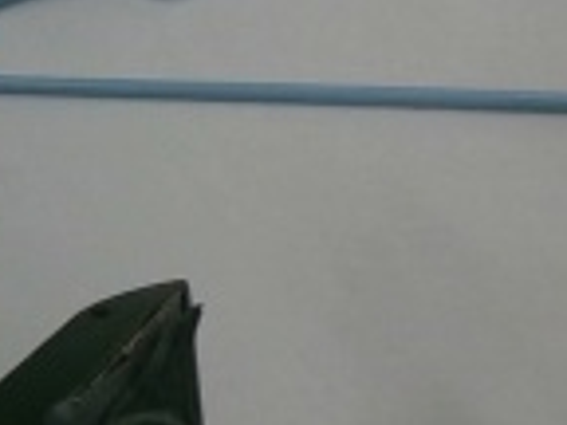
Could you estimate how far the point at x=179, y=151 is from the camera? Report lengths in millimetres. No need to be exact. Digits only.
229
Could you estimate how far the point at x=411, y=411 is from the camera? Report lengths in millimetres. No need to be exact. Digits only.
182
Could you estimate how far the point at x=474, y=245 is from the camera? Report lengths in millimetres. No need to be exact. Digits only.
197
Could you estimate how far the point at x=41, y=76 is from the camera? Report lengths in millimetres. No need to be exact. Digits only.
248
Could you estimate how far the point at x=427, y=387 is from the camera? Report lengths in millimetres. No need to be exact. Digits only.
184
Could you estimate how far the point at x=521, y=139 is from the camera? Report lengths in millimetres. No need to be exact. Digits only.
208
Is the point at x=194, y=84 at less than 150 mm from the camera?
no
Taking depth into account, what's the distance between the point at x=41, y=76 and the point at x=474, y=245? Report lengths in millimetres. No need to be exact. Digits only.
126
